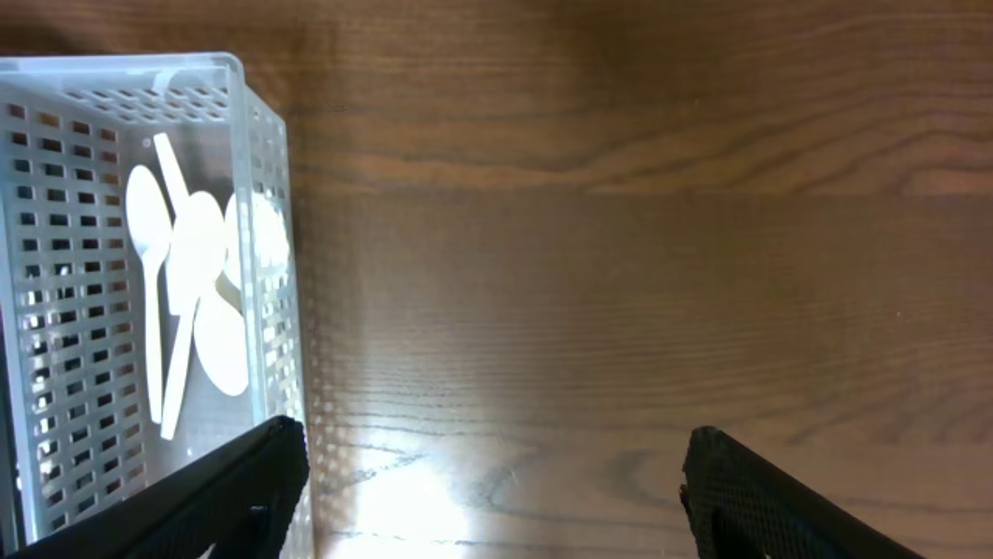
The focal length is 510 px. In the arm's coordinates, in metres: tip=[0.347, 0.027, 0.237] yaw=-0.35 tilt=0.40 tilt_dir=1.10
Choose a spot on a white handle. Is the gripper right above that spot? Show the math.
White handle: at (183, 334)
Going straight down, the gripper lands at: (474, 317)
Offset right in the image ≈ -0.190 m
Offset up in the image ≈ -0.011 m
Image right, in the arm's axes = (cos(yaw), sin(yaw)) = (cos(-0.35), sin(-0.35)) = (0.939, -0.343)
Image up, in the arm's axes = (-sin(yaw), cos(yaw)) = (0.343, 0.939)
Move = offset right × image right + offset up × image up = -0.190 × (0.939, -0.343) + (-0.011) × (0.343, 0.939) = (-0.182, 0.055) m
Target = tip + move = (0.347, 0.027) + (-0.182, 0.055) = (0.165, 0.082) m
Distance to move = √((-0.182)² + 0.055²) = 0.190 m
Lined up (within 0.02 m)? 0.190 ≥ 0.02, so no
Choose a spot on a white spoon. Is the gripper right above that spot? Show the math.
White spoon: at (197, 238)
Going straight down, the gripper lands at: (474, 317)
Offset right in the image ≈ -0.175 m
Offset up in the image ≈ 0.052 m
Image right, in the arm's axes = (cos(yaw), sin(yaw)) = (cos(-0.35), sin(-0.35)) = (0.939, -0.343)
Image up, in the arm's axes = (-sin(yaw), cos(yaw)) = (0.343, 0.939)
Move = offset right × image right + offset up × image up = -0.175 × (0.939, -0.343) + 0.052 × (0.343, 0.939) = (-0.146, 0.109) m
Target = tip + move = (0.347, 0.027) + (-0.146, 0.109) = (0.201, 0.136) m
Distance to move = √((-0.146)² + 0.109²) = 0.182 m
Lined up (within 0.02 m)? 0.182 ≥ 0.02, so no
